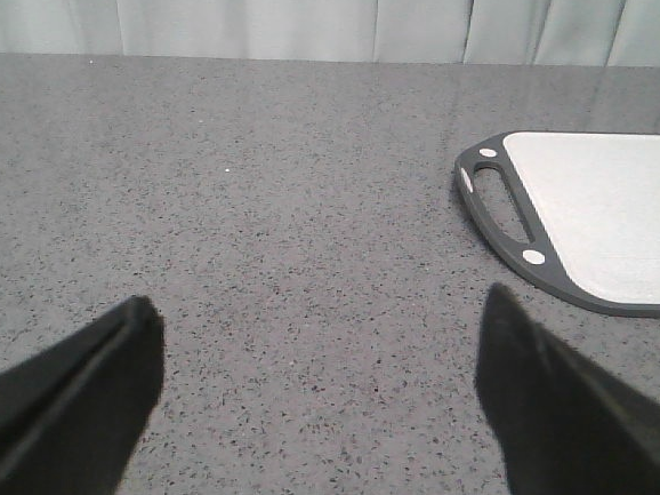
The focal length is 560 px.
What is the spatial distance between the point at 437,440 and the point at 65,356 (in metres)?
0.234

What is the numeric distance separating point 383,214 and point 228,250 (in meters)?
0.123

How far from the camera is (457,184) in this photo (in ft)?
1.556

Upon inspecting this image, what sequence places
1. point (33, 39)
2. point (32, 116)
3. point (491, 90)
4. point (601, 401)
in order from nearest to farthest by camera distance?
point (601, 401)
point (32, 116)
point (491, 90)
point (33, 39)

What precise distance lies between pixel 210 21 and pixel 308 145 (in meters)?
0.262

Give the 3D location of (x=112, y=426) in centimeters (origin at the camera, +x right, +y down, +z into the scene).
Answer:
(-3.4, 2.8, 9.1)

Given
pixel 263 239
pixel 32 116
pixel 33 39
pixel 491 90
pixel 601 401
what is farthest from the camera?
pixel 33 39

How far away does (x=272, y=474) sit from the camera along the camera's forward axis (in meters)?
0.270

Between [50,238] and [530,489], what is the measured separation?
39.3 cm

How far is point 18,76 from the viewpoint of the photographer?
2.087ft

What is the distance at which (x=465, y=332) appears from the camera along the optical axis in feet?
1.123

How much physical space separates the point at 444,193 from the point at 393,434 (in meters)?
0.231

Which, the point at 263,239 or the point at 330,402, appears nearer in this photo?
the point at 330,402

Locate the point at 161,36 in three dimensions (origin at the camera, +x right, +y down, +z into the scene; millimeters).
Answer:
(-207, -260, 681)

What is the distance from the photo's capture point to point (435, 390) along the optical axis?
30.8 cm

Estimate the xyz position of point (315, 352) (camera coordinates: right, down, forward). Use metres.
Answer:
(-0.008, 0.060, 0.328)

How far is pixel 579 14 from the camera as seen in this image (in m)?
0.674

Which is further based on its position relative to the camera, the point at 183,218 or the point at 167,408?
the point at 183,218

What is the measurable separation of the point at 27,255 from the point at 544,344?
384mm

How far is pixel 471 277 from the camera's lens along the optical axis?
382 mm

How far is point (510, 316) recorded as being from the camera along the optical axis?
105 millimetres

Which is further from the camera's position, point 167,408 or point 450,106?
point 450,106

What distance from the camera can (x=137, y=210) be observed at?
43.5 cm
